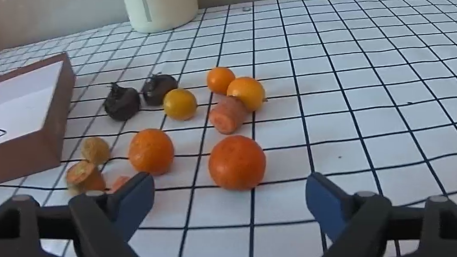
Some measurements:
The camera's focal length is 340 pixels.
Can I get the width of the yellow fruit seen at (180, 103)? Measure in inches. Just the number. 1.3
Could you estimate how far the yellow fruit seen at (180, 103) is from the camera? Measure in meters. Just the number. 0.325
